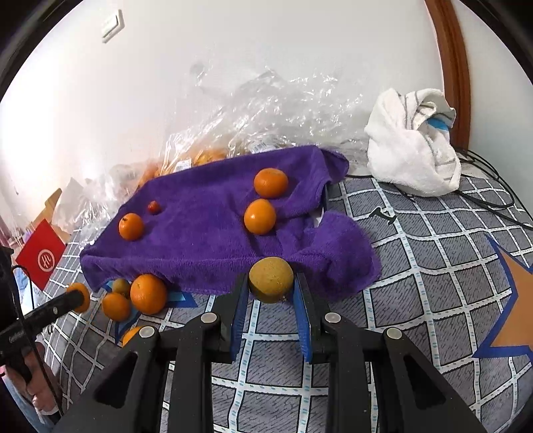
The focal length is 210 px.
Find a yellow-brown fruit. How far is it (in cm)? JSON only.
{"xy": [271, 279], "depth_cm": 11.1}
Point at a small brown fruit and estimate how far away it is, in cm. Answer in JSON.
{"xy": [120, 286], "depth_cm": 17.9}
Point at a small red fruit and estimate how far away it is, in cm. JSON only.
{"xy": [154, 207], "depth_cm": 29.8}
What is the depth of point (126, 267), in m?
0.178
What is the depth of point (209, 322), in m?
0.075
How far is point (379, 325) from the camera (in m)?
0.112
